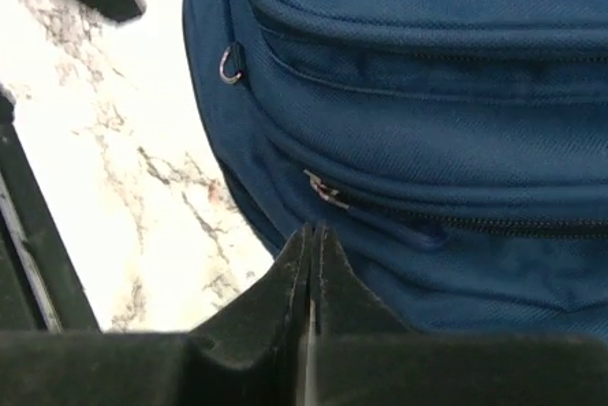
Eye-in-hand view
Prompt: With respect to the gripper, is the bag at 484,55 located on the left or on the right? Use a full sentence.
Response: From the hand's current position, the bag is to the right.

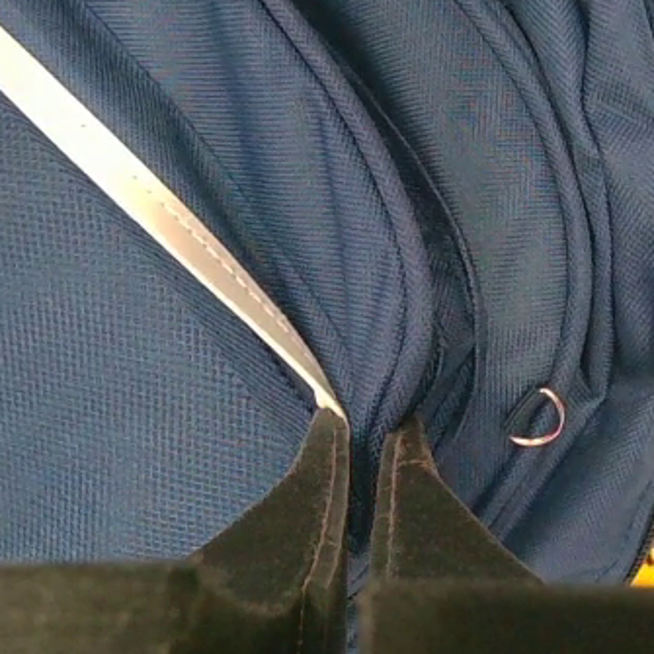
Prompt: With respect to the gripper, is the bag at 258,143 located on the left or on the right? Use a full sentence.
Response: From the hand's current position, the bag at 258,143 is to the left.

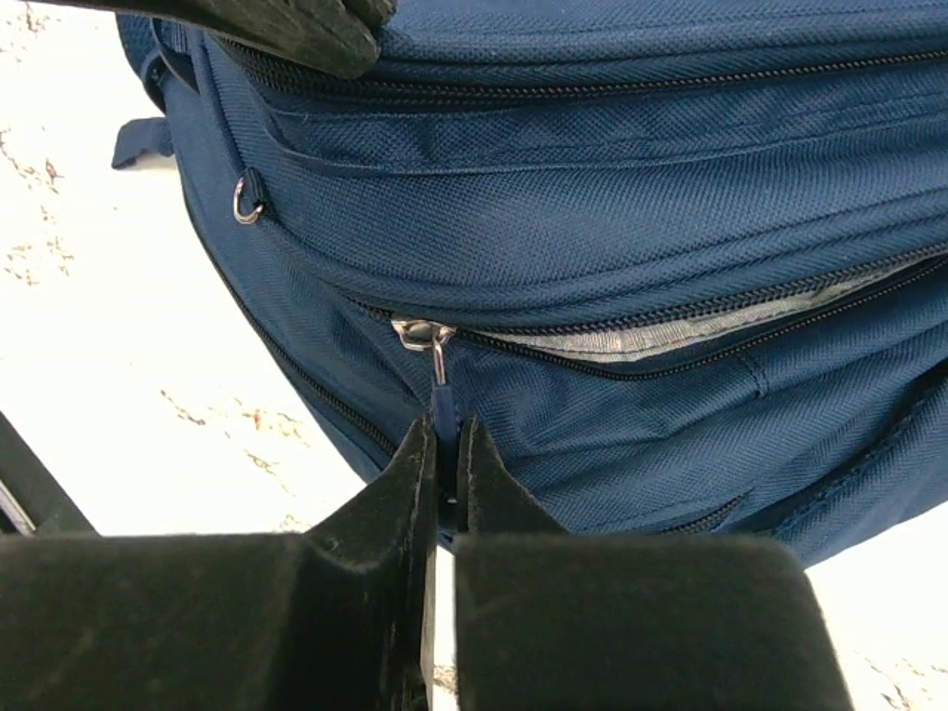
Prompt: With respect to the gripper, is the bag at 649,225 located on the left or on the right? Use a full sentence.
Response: From the hand's current position, the bag is to the right.

